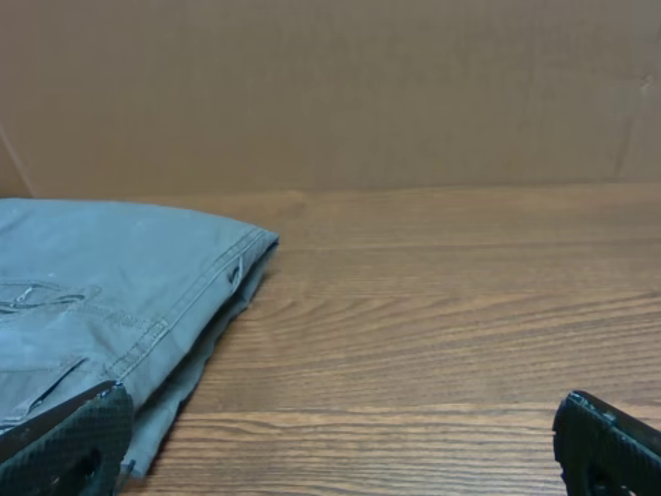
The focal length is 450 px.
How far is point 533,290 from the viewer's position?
15.73 inches

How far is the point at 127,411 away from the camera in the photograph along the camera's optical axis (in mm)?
96

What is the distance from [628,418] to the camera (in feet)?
0.249

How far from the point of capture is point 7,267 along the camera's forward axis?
13.89 inches

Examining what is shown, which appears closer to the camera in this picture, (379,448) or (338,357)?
(379,448)

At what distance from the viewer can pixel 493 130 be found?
0.563 m

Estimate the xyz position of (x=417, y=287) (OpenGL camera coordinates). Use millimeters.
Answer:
(81, -37, -413)

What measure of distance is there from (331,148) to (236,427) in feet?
1.264

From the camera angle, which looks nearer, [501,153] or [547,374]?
[547,374]

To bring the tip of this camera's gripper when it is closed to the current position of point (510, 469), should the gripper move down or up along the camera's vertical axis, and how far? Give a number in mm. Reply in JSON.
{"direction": "down", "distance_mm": 95}

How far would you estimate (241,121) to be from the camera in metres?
0.564

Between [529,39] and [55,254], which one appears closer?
[55,254]

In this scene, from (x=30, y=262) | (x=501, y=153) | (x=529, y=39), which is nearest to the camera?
(x=30, y=262)

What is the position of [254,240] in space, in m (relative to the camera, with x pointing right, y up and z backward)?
(-0.065, 0.006, -0.387)

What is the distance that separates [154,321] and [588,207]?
1.658ft

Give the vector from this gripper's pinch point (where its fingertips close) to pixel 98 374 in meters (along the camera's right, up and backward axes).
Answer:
(-0.126, -0.033, -0.145)

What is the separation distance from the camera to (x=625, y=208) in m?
0.528

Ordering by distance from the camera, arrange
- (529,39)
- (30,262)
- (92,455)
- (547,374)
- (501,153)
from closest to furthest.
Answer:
1. (92,455)
2. (547,374)
3. (30,262)
4. (529,39)
5. (501,153)

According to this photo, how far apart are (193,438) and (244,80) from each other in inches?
16.00

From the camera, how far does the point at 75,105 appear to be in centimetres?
55.6

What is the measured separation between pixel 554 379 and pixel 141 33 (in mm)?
538

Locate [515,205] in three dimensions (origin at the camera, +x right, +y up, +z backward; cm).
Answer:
(23.2, 5.2, -55.0)

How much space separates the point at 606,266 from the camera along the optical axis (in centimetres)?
42.6

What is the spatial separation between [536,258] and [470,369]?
181 millimetres

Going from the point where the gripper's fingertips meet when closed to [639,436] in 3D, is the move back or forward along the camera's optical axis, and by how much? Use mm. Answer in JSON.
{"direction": "back", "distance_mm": 25}

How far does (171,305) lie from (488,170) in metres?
0.454

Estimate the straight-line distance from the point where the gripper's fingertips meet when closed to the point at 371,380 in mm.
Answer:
233
